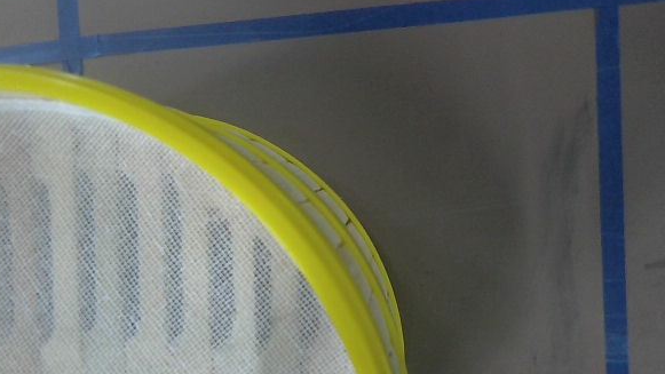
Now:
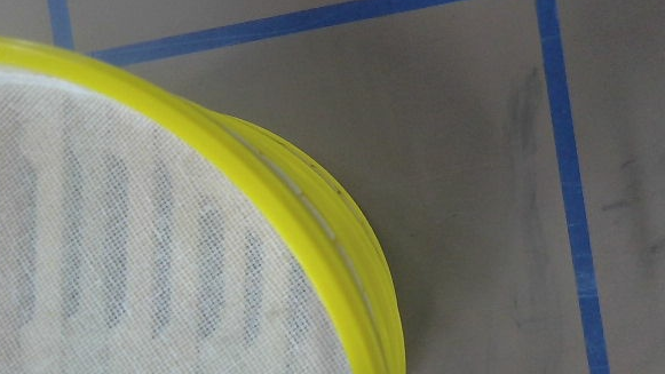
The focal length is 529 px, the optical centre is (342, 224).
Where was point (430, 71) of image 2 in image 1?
[468, 93]
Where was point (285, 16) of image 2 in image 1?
[313, 15]
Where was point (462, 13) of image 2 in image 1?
[512, 31]
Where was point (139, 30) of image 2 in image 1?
[151, 15]
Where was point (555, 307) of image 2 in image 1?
[579, 369]
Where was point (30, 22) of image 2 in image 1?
out of view
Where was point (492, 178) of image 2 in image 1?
[524, 219]
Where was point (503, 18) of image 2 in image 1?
[556, 41]
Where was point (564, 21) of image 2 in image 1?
[626, 51]
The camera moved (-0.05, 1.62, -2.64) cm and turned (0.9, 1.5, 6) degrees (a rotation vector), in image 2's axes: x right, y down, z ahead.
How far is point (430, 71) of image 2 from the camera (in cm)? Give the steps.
In image 1: (468, 93)
Lens distortion: small
Corrected for the turn = (468, 93) rotated by (-0.9, -1.5, -6) degrees = (439, 91)
Shift in y = 91 − 71 = 20 px
Pixels from centre = 91 − 224 = -133 px
Depth = (focal length × move down − pixels from centre × move ahead) ÷ shift = (529 × 1.62 − (-133) × (-2.64)) ÷ 20 = (856.98 − 351.12) ÷ 20 = 505.86 ÷ 20 = 25.3 cm
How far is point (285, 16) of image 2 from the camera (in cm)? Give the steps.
In image 1: (313, 15)
Lens distortion: small
Corrected for the turn = (313, 15) rotated by (-0.9, -1.5, -6) degrees = (278, 29)
Shift in y = 29 − 16 = 13 px
Pixels from centre = 29 − 224 = -195 px
Depth = (focal length × move down − pixels from centre × move ahead) ÷ shift = (529 × 1.62 − (-195) × (-2.64)) ÷ 13 = (856.98 − 514.8) ÷ 13 = 342.18 ÷ 13 = 26.3 cm
